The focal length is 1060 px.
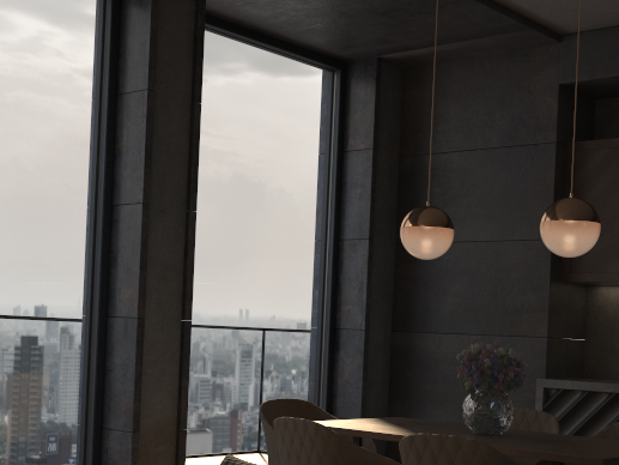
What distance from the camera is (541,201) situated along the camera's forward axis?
656cm

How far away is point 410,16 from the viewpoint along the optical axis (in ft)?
20.4

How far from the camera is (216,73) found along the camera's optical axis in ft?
21.1

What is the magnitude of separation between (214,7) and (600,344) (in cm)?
316

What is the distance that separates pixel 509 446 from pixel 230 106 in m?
3.27

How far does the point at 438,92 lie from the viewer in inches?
282

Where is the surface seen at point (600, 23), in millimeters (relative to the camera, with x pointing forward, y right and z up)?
(6338, 1708, 1217)

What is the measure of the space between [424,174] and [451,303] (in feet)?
2.98

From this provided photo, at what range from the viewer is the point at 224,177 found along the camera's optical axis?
6456 mm

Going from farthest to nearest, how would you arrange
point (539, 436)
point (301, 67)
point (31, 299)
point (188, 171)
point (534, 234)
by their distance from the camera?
point (301, 67), point (534, 234), point (188, 171), point (31, 299), point (539, 436)

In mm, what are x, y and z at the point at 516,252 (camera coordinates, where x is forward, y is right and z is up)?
(6639, 1299, -126)

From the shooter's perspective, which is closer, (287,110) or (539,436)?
(539,436)

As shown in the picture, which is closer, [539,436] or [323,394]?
[539,436]

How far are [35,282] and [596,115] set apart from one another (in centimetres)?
372

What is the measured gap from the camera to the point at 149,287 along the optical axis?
564cm

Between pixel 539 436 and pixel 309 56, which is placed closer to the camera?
pixel 539 436

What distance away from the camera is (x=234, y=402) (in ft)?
21.2

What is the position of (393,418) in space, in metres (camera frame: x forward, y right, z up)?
(5.03, 0.40, -0.90)

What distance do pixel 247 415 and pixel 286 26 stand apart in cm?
238

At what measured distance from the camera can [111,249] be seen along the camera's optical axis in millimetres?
5725

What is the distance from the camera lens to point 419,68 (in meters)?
7.30

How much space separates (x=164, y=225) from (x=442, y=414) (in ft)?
7.71

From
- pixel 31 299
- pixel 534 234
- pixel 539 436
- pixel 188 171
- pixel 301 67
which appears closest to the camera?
pixel 539 436
